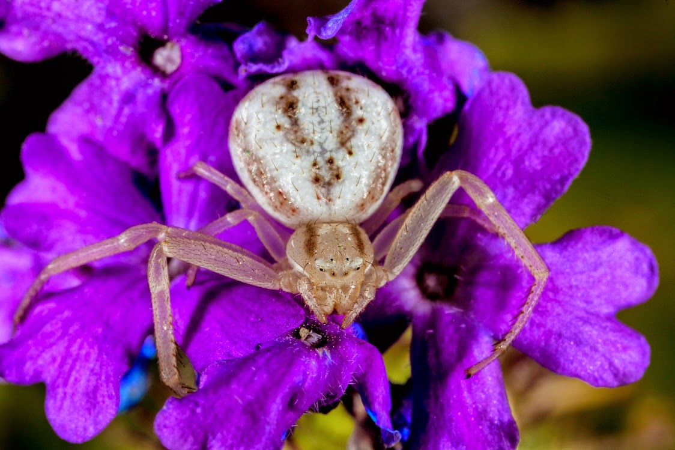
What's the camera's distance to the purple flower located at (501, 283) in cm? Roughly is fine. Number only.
4
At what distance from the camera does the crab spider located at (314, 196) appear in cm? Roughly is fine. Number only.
4
